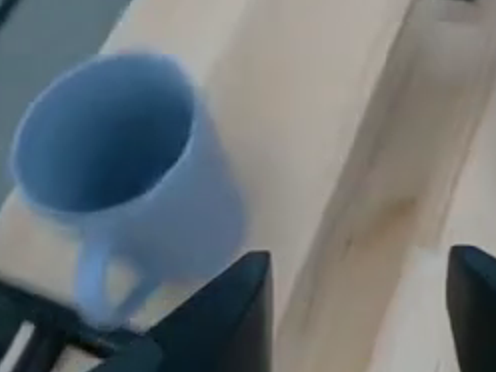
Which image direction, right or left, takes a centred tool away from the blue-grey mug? right
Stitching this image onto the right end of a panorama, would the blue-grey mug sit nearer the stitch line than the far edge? yes
